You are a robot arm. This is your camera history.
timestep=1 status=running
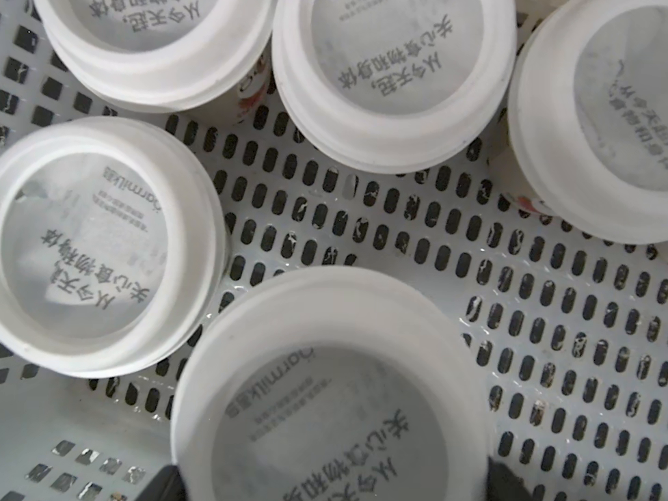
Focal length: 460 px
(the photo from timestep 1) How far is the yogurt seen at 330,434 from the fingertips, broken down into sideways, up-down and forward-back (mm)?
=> 1 millimeter left, 18 millimeters up and 3 millimeters back, relative to the hand.
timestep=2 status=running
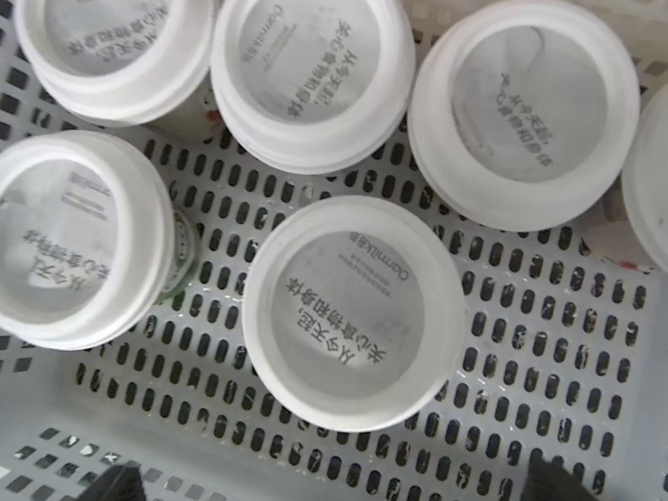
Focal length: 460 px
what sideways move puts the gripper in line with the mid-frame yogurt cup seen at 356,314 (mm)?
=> 6 millimeters right, approximately.
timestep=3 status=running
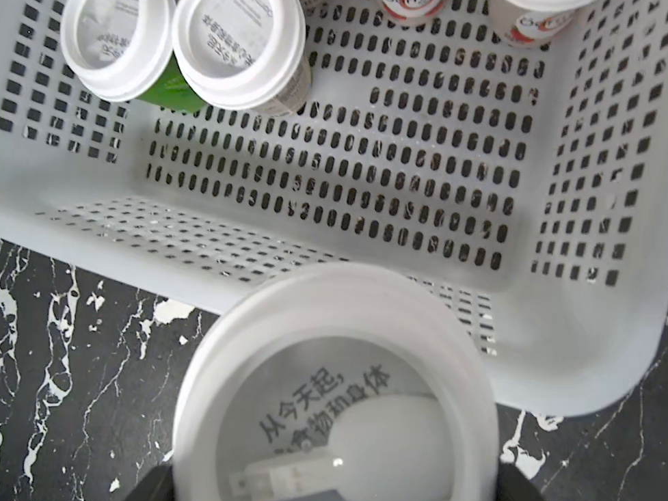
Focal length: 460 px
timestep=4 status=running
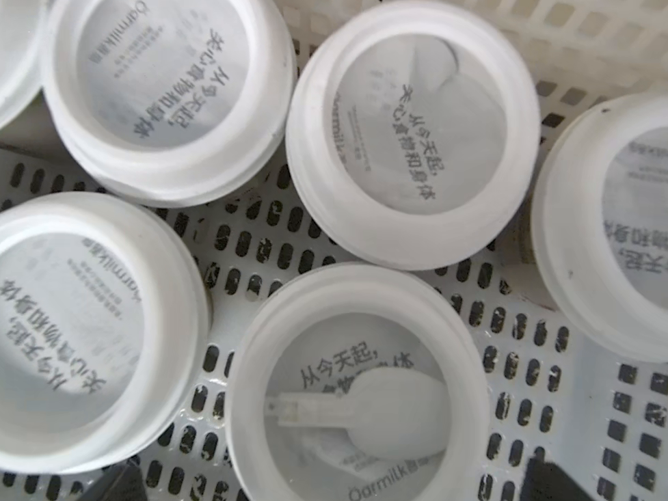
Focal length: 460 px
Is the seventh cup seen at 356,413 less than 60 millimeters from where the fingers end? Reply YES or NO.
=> YES
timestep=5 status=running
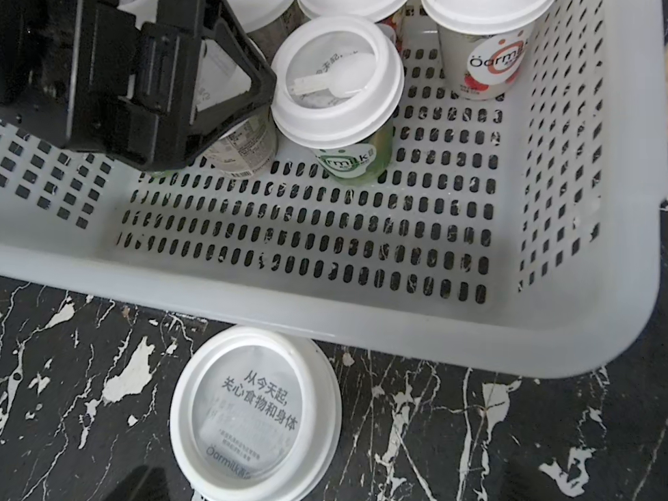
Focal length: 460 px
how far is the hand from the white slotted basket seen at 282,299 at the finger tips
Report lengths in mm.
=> My estimate: 81 millimeters.
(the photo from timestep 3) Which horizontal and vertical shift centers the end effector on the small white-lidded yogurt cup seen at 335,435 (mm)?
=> Approximately 0 millimeters left and 18 millimeters up.
